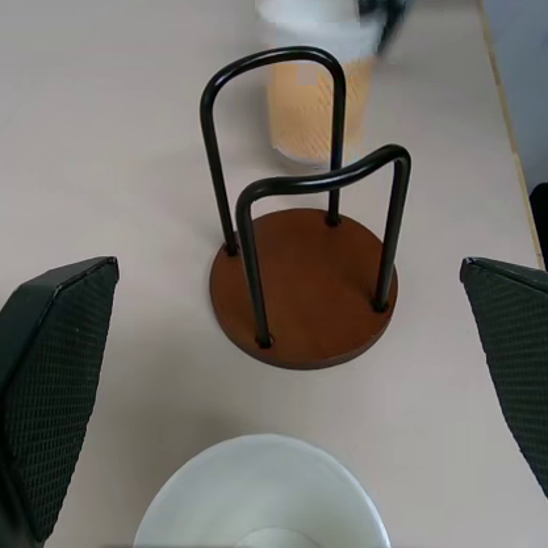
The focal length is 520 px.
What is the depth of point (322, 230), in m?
0.306
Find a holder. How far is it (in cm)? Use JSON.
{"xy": [319, 258], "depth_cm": 29.3}
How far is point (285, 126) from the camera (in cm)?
31.6
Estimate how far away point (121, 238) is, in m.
0.326
